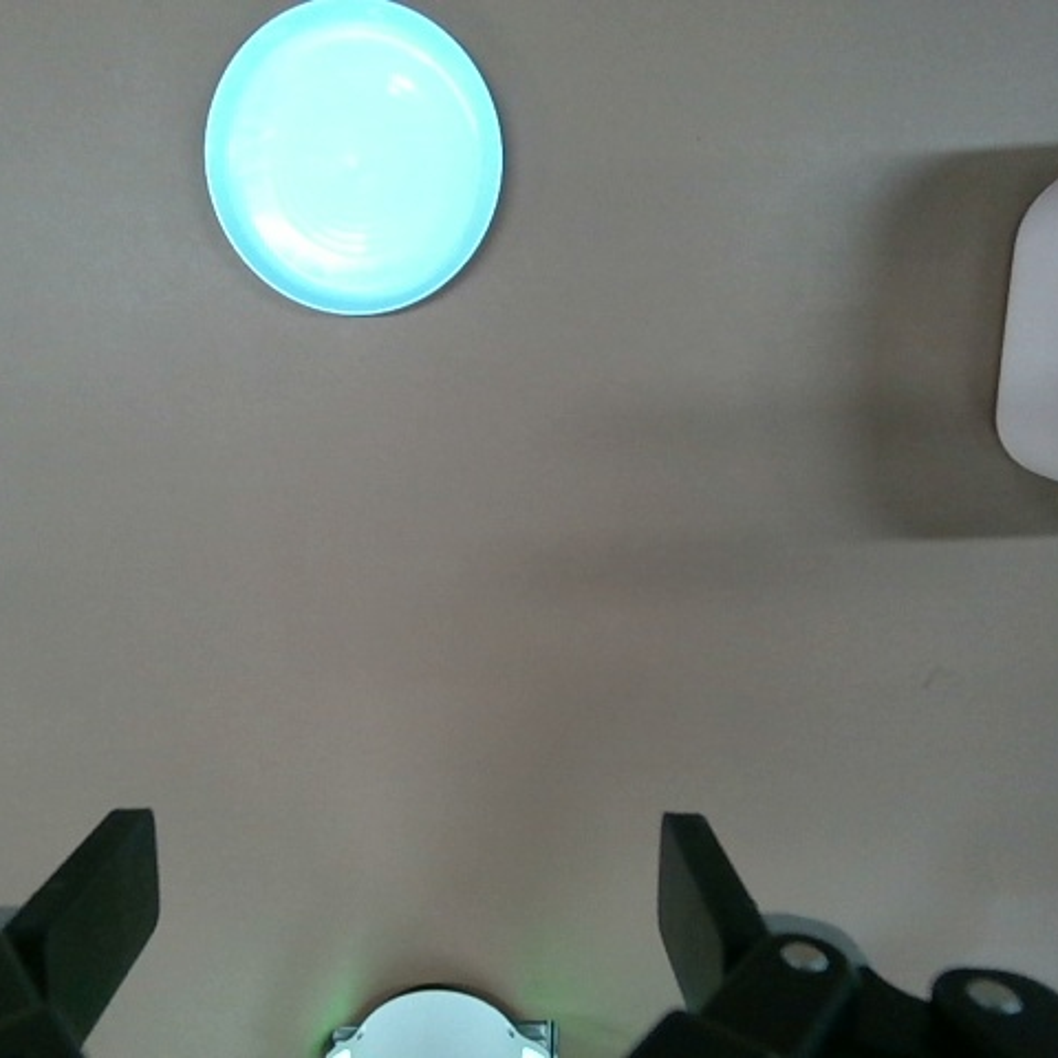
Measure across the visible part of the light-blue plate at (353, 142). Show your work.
Real size: about 18.6 cm
Edge pixels: (206, 157), (501, 157)
Size in pixels = 501 - 206 = 295 px
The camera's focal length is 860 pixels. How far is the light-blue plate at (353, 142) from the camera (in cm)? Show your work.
Depth = focal length * real size / size in pixels = 860 * 18.6 / 295 = 54.2 cm
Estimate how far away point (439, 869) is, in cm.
67.7
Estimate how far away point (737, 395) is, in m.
0.584
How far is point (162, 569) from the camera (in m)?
0.616
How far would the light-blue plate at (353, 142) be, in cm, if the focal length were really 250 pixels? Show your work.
Depth = focal length * real size / size in pixels = 250 * 18.6 / 295 = 15.8 cm
